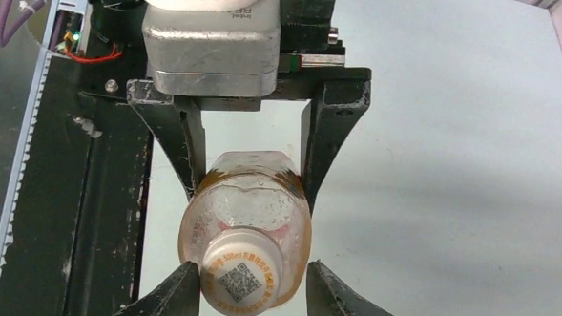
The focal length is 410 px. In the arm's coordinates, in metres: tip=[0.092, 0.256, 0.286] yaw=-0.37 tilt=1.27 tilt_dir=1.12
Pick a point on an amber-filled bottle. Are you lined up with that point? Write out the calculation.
Amber-filled bottle: pixel (246, 230)
Going straight down, the gripper lands at: (252, 268)
Offset right in the image: about -0.002 m
Offset up in the image: about 0.014 m
Image right, in the arm's axes = (cos(yaw), sin(yaw)) = (cos(-0.37), sin(-0.37)) = (0.932, -0.362)
Image up, in the arm's axes = (-sin(yaw), cos(yaw)) = (0.362, 0.932)
Move = offset right * image right + offset up * image up = -0.002 * (0.932, -0.362) + 0.014 * (0.362, 0.932) = (0.003, 0.014) m
Goal = tip + move = (0.092, 0.256) + (0.003, 0.014) = (0.095, 0.270) m
Distance to move = sqrt(0.003^2 + 0.014^2) = 0.014 m
Lined up (within 0.02 m)? 0.014 < 0.02, so yes
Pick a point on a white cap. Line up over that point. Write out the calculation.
White cap: pixel (243, 261)
Going straight down, the gripper lands at: (252, 268)
Offset right in the image: about -0.004 m
Offset up in the image: about 0.002 m
Image right, in the arm's axes = (cos(yaw), sin(yaw)) = (cos(-0.37), sin(-0.37)) = (0.932, -0.362)
Image up, in the arm's axes = (-sin(yaw), cos(yaw)) = (0.362, 0.932)
Move = offset right * image right + offset up * image up = -0.004 * (0.932, -0.362) + 0.002 * (0.362, 0.932) = (-0.003, 0.003) m
Goal = tip + move = (0.092, 0.256) + (-0.003, 0.003) = (0.089, 0.259) m
Distance to move = sqrt((-0.003)^2 + 0.003^2) = 0.004 m
Already lined up (within 0.02 m)? 0.004 < 0.02, so yes
